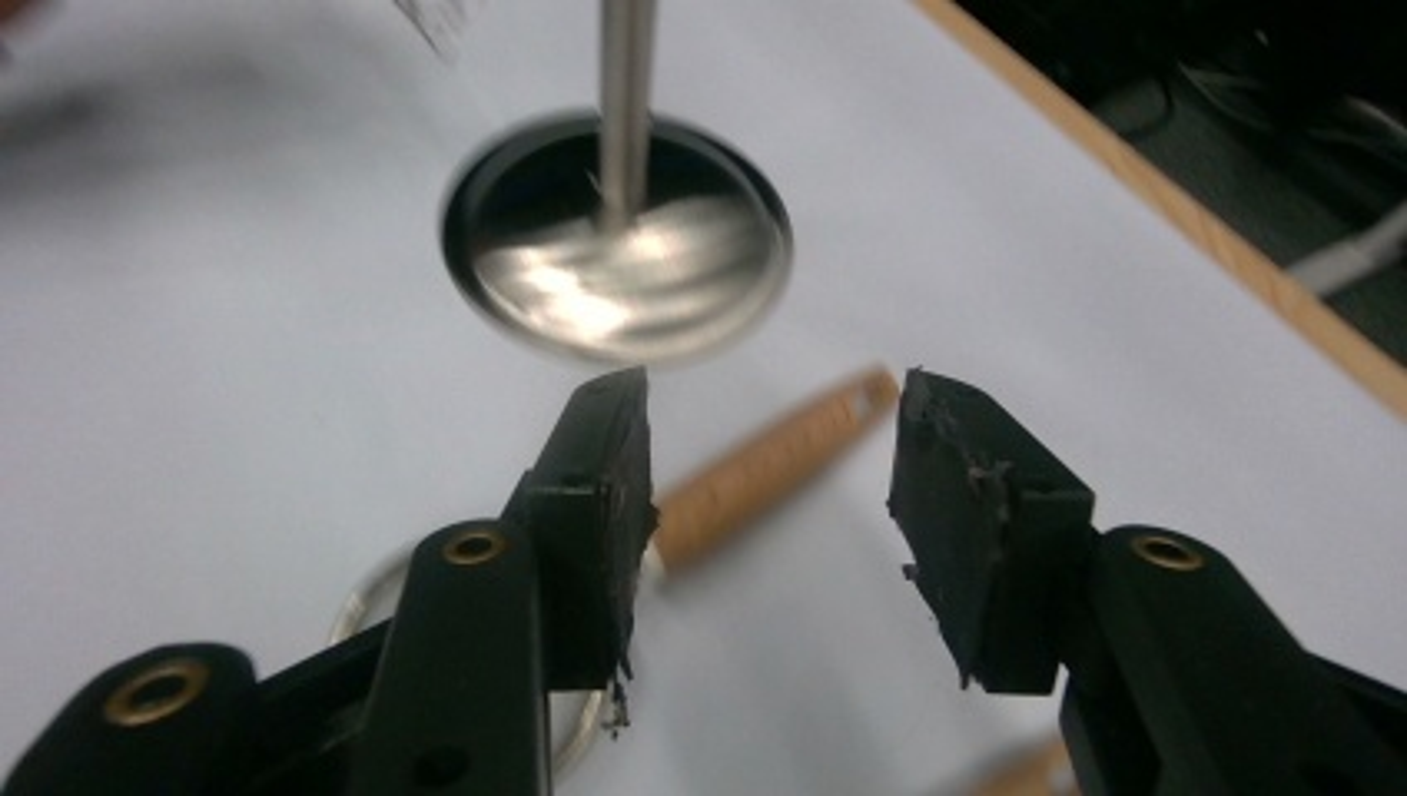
Q1. open gripper how much for the wooden handle @ (774,462), in cm? A rough figure will do. Write numbers in words.
A1. Two centimetres.

Q2. I want to know how far the wooden handle @ (774,462) is from the camera. Give it in cm. A rough figure will do. Write numbers in words.
A2. Twenty-three centimetres.

